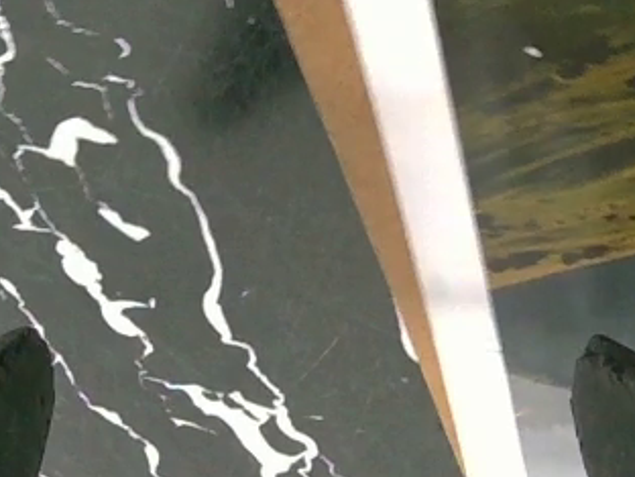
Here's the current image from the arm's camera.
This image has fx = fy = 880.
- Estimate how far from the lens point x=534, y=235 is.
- About 14.9 cm from the camera.
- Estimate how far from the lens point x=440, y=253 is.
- About 15.7 cm from the camera.
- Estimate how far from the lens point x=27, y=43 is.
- About 15.6 cm from the camera.
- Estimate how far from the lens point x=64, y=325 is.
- About 20.6 cm from the camera.
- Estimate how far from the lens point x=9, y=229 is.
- About 18.9 cm from the camera.
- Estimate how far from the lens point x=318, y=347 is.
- About 18.6 cm from the camera.
